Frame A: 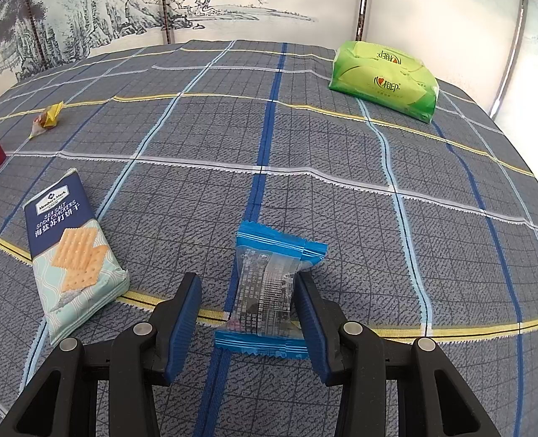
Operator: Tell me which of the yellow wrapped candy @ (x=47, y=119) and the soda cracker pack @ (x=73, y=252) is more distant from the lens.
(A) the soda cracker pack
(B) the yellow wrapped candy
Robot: B
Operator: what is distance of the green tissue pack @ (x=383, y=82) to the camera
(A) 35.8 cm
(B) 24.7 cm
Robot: B
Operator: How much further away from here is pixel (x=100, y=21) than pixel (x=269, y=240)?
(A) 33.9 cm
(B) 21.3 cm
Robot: A
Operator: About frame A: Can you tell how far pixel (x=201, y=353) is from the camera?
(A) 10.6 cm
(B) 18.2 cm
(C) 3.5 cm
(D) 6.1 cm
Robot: A
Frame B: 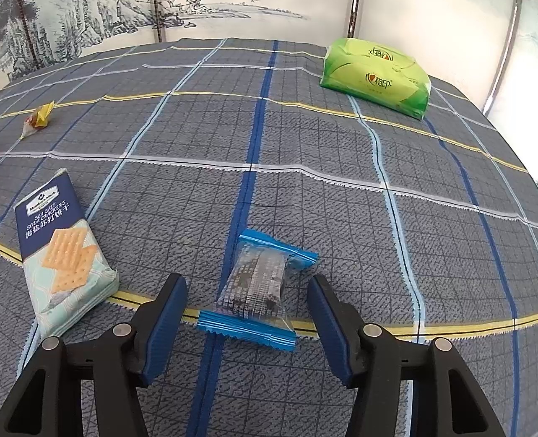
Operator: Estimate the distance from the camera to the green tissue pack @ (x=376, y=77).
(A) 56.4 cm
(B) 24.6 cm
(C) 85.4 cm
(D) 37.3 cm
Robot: B
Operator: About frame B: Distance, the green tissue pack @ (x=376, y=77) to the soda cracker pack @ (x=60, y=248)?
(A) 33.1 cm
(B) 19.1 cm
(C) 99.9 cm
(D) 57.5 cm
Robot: A
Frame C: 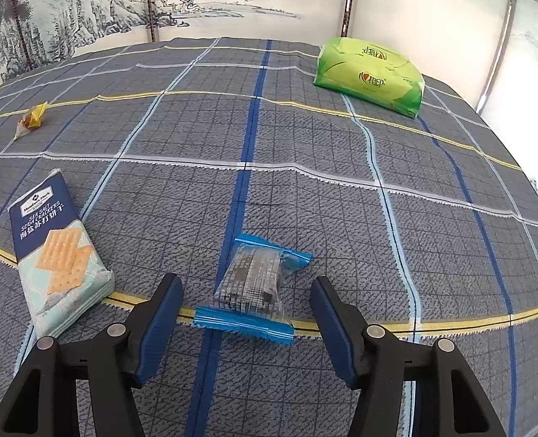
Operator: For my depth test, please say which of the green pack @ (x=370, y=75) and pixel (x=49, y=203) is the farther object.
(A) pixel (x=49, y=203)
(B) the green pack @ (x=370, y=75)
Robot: B
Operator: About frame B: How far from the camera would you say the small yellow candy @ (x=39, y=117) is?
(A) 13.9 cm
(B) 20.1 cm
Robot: B
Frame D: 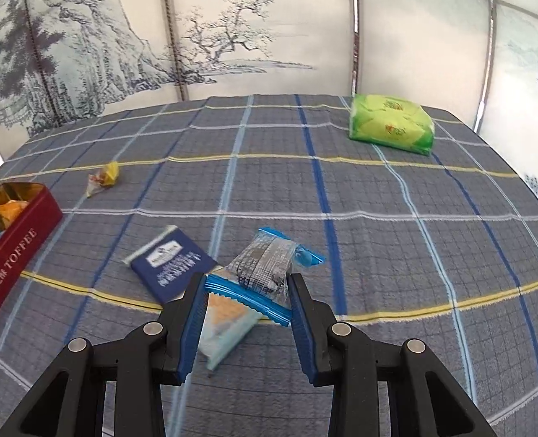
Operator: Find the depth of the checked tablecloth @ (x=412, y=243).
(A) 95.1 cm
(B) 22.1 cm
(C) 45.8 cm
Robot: B
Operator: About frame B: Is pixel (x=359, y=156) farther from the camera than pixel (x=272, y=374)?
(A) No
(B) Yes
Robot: B
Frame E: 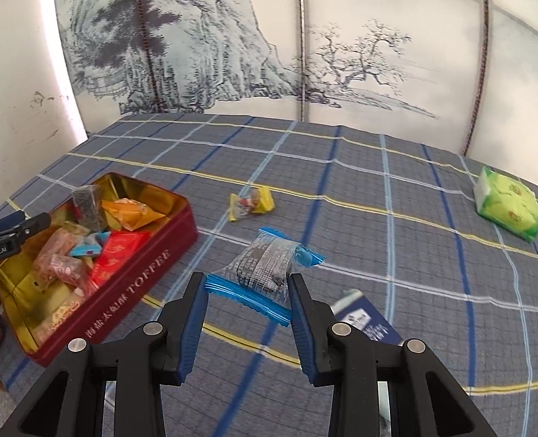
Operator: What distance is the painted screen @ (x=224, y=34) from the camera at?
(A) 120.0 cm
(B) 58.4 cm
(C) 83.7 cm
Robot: B
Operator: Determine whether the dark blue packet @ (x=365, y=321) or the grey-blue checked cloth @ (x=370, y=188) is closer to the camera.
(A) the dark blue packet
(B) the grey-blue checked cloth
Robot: A
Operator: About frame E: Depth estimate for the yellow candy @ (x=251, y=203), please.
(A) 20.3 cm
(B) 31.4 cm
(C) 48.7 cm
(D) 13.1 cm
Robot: B
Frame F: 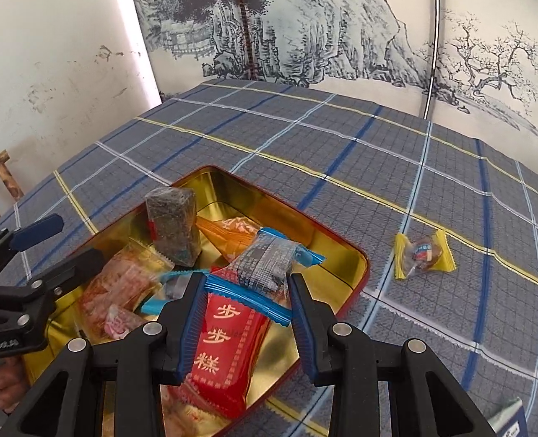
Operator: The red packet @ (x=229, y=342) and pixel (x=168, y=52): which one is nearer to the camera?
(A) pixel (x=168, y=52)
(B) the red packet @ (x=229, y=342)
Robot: B
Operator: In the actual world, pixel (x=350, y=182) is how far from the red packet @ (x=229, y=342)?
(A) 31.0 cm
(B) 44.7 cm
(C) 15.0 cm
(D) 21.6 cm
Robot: D
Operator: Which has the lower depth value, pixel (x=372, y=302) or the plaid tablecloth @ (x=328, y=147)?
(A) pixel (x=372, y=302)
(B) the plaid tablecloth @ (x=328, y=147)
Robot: A
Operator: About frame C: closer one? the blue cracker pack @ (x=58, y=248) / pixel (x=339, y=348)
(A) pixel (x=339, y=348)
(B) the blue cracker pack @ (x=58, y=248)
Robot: A
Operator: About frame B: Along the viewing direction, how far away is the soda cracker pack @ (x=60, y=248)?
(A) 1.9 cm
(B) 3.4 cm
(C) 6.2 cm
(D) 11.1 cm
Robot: D
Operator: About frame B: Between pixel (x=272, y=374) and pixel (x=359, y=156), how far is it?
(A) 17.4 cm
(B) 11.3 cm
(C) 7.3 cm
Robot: A
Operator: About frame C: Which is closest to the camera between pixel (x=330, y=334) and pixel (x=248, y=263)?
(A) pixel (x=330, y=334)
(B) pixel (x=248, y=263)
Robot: A
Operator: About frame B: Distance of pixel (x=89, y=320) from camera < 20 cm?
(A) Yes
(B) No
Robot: A
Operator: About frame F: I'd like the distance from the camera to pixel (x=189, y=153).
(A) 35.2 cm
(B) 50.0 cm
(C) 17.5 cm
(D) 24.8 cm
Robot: A
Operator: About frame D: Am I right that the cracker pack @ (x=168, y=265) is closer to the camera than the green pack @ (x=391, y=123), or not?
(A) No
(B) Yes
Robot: B
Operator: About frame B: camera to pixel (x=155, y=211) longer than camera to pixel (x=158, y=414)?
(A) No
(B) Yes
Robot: B
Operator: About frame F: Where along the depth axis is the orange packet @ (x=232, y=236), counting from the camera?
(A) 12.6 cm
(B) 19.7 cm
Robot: B
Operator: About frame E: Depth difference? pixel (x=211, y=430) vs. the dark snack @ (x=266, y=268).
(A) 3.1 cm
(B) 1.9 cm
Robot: A
